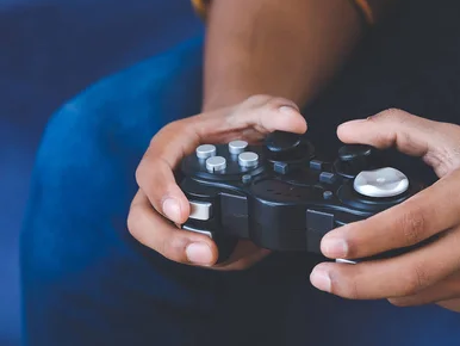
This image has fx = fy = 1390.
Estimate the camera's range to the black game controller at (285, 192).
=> 30.3 inches
